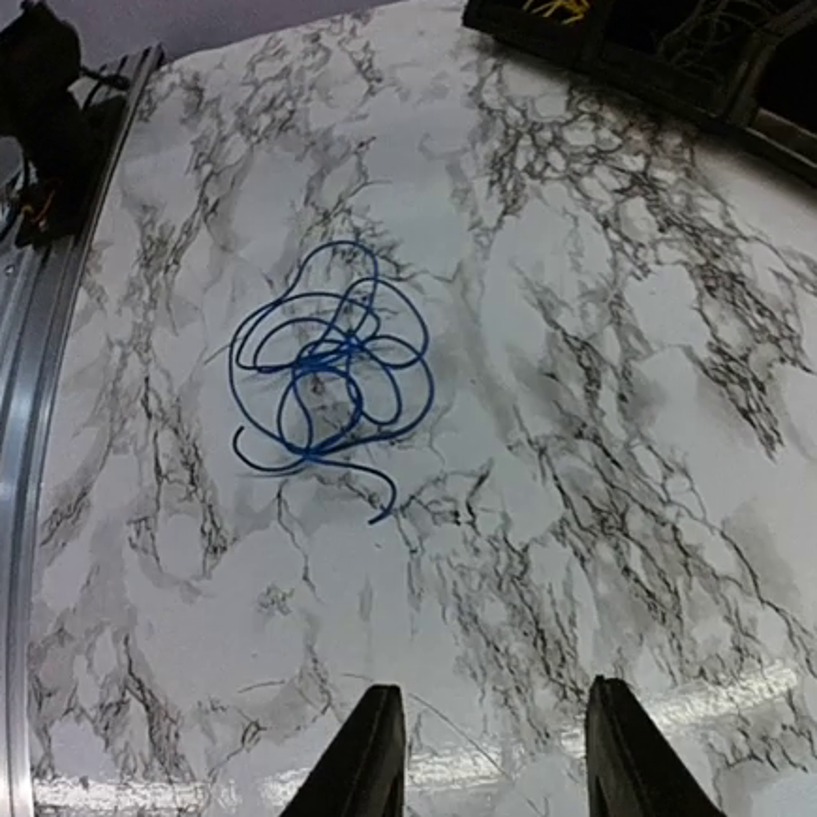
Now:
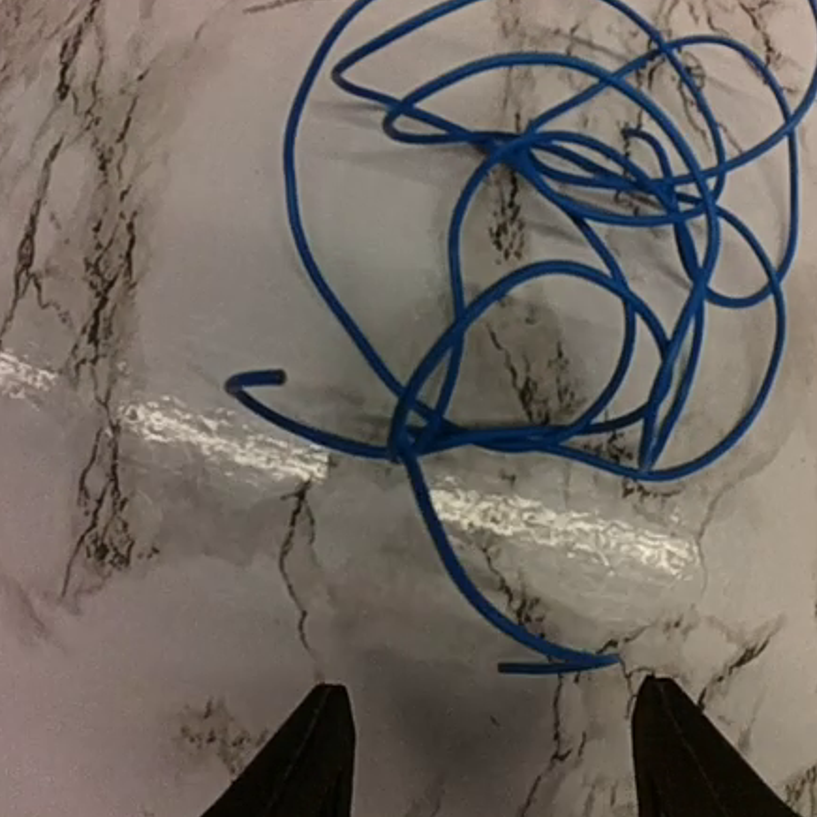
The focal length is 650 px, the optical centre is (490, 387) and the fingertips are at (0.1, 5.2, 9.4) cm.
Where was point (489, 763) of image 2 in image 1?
[384, 565]
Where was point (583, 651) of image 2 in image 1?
[401, 504]
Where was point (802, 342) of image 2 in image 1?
[448, 359]
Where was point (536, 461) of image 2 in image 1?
[354, 449]
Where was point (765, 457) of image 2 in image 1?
[447, 406]
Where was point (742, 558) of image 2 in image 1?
[456, 444]
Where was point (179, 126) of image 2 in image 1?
[198, 409]
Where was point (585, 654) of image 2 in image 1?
[402, 505]
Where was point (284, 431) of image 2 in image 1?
[267, 478]
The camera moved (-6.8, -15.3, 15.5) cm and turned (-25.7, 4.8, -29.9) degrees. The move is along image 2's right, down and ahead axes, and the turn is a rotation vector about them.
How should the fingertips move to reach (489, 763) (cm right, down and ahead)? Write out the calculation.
Same point in image 1: (384, 565)
Lens distortion: significant, but it mostly cancels in the depth
Without the rotation = (384, 565) rotated by (25.7, -4.8, 29.9) degrees = (328, 188)
Shift in y = 188 - 763 = -575 px
Pixels from centre = 188 - 387 = -199 px
Depth = (focal length × move down - pixels from centre × move ahead) / shift = (650 × (-15.3) - (-199) × 15.5) / (-575) = (-9945 - (-3084.5)) / (-575) = -6860.5 / (-575) = 11.9 cm
Right of the camera ≈ 0.0 cm
Down from the camera ≈ 7.8 cm
From the fingertips = (right, down, depth) - fingertips = (0.0, 7.8, 11.9) - (0.1, 5.2, 9.4) = (-0.1, 2.6, 2.5) cm
Between the fingers? no
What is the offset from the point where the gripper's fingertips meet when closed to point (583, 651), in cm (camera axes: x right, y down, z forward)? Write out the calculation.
Same point in image 1: (401, 504)
Lens distortion: significant, but it mostly cancels in the depth
Without the rotation = (401, 504) rotated by (25.7, -4.8, 29.9) degrees = (371, 140)
Shift in y = 140 - 651 = -511 px
Pixels from centre = 140 - 387 = -247 px
Depth = (focal length × move down - pixels from centre × move ahead) / shift = (650 × (-15.3) - (-247) × 15.5) / (-511) = (-9945 - (-3828.5)) / (-511) = -6116.5 / (-511) = 12.0 cm
Right of the camera ≈ 1.8 cm
Down from the camera ≈ 5.2 cm
From the fingertips = (right, down, depth) - fingertips = (1.8, 5.2, 12.0) - (0.1, 5.2, 9.4) = (1.7, 0.0, 2.6) cm
Between the fingers? no
